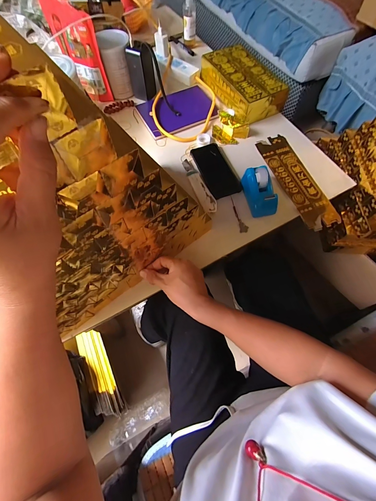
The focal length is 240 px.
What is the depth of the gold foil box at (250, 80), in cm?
70.6
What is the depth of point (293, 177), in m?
0.599
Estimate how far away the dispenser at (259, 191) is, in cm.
54.8
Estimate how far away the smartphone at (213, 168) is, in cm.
59.9
